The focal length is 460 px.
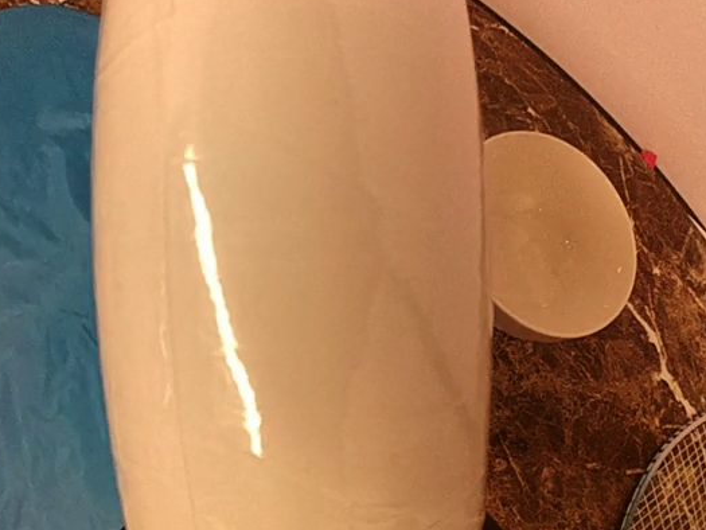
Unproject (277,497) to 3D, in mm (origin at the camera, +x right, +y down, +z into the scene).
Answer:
(-9, 29, 52)

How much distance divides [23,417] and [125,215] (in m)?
0.210

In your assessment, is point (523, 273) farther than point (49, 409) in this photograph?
Yes

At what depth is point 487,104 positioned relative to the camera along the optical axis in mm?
328

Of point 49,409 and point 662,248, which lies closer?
point 49,409

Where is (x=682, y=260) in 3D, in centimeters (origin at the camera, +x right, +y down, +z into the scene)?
(28.1, -0.5, 32.5)

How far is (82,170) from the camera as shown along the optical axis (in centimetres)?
24.0

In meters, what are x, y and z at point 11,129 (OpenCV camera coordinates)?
(-0.224, -0.092, 0.238)

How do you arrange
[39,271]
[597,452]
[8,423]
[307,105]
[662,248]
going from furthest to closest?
[662,248] → [597,452] → [39,271] → [8,423] → [307,105]

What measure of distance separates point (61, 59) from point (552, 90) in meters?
0.385

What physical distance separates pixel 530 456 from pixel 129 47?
0.932 ft

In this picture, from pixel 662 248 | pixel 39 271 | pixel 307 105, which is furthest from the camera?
pixel 662 248

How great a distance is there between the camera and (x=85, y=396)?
0.195 meters

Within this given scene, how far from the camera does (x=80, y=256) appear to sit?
22.1 centimetres

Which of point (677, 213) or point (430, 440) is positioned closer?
point (430, 440)

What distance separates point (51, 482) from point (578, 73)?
50.8cm

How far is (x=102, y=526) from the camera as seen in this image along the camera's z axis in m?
0.075

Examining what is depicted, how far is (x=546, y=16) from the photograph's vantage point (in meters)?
0.360

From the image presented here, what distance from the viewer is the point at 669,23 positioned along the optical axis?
0.279 m

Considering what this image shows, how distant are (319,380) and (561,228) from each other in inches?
9.90

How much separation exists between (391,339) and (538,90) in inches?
14.24

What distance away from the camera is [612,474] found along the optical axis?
0.258m

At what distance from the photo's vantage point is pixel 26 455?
7.17 inches
